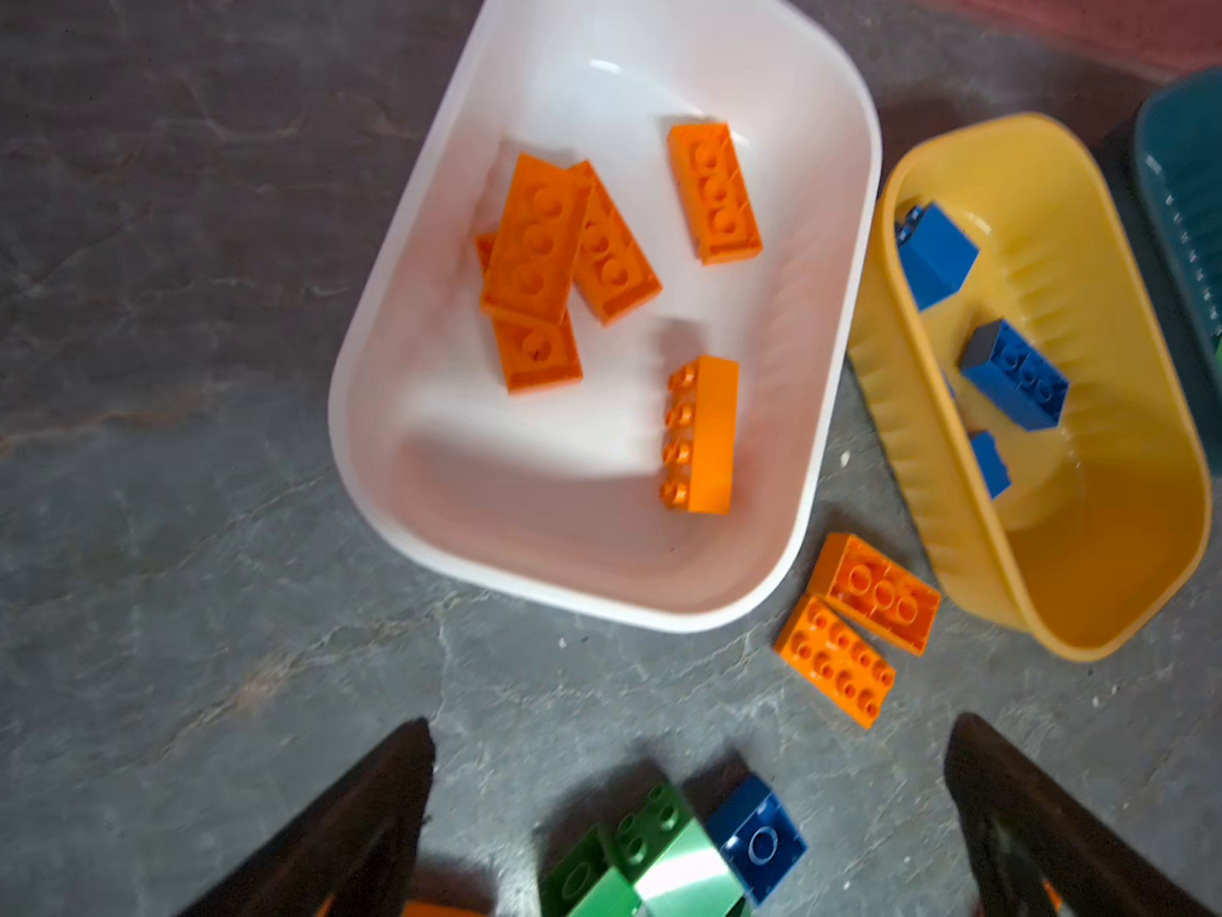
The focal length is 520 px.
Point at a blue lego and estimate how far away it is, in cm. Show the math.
Position in the image: (1001, 364)
Endpoints: (971, 336), (1059, 418)
Apparent size = sqrt((1059 - 971)**2 + (418 - 336)**2) = 120 px
Real size ~ 7.2 cm
Depth = focal length * real size / apparent size = 520 * 7.2 / 120 = 31.2 cm
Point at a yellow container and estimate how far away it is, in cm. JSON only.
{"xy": [1063, 560], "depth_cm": 32.0}
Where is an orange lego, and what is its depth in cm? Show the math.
Position in the image: (703, 154)
Endpoints: (694, 123), (733, 261)
Apparent size = sqrt((733 - 694)**2 + (261 - 123)**2) = 143 px
Real size ~ 6.8 cm
Depth = focal length * real size / apparent size = 520 * 6.8 / 143 = 24.7 cm
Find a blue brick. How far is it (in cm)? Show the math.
Position in the image: (935, 251)
Endpoints: (910, 211), (955, 293)
Apparent size = sqrt((955 - 910)**2 + (293 - 211)**2) = 94 px
Real size ~ 4.9 cm
Depth = focal length * real size / apparent size = 520 * 4.9 / 94 = 27.1 cm
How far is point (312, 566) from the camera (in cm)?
20.0
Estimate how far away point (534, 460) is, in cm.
22.9
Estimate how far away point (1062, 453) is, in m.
0.34
